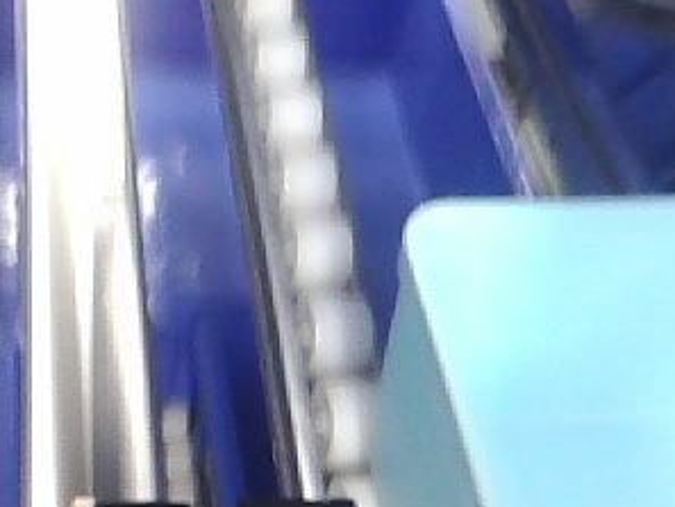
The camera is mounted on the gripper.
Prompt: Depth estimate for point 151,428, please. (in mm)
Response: 387 mm

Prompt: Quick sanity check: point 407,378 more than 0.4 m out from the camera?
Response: No

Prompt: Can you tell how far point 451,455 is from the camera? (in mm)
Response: 271 mm

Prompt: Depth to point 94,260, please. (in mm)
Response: 426 mm

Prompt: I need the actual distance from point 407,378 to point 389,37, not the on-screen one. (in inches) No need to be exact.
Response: 28 in

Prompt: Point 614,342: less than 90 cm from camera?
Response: Yes

